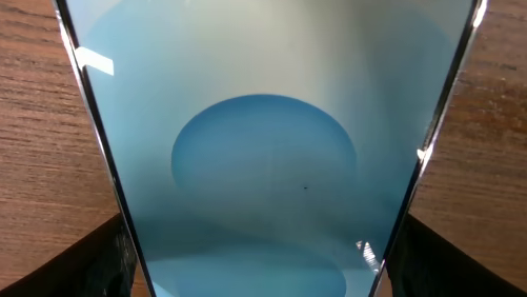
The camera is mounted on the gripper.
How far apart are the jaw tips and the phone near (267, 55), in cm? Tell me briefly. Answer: roughly 5.3 centimeters
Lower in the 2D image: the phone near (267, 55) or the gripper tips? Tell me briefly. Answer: The gripper tips are lower in the 2D image.
